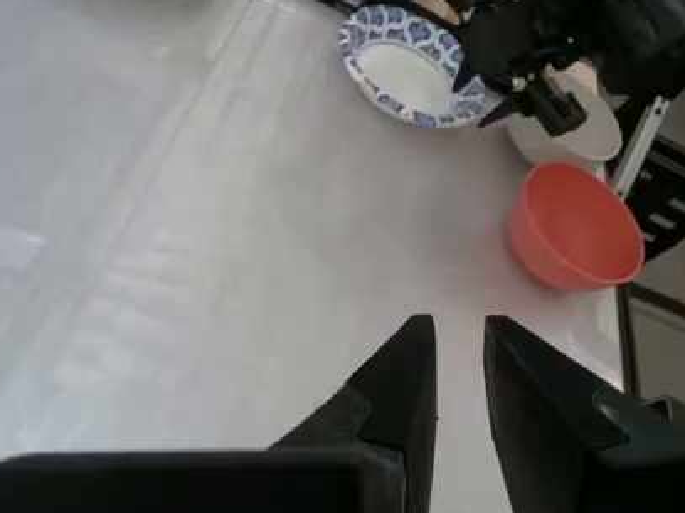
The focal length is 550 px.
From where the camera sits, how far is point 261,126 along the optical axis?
56.0 cm

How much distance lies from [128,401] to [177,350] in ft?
0.15

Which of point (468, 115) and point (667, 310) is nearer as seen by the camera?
point (468, 115)

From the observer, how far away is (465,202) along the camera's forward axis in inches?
24.27

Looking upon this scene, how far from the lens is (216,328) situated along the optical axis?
0.44 m

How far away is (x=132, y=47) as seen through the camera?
0.55m

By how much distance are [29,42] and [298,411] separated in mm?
397

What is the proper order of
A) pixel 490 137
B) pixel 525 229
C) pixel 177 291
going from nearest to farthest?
pixel 177 291, pixel 525 229, pixel 490 137

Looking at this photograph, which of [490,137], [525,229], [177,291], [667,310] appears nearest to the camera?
[177,291]

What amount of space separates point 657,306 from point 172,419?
175.5cm

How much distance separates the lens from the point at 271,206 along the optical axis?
515 millimetres

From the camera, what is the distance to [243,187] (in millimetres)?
514

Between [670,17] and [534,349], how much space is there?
41.3 cm

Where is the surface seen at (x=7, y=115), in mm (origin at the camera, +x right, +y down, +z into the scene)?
(-265, -113, 465)

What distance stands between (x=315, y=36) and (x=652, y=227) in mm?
685

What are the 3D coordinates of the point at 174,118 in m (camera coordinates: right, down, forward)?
(-0.154, -0.128, 0.524)

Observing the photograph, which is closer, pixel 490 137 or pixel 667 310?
pixel 490 137

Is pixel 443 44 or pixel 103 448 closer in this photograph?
pixel 103 448

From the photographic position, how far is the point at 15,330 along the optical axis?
39.0 cm

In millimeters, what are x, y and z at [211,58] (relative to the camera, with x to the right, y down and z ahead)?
(-134, -206, 580)

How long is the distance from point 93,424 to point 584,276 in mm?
441

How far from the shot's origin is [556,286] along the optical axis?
1.857ft

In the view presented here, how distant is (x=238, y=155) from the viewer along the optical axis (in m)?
0.53
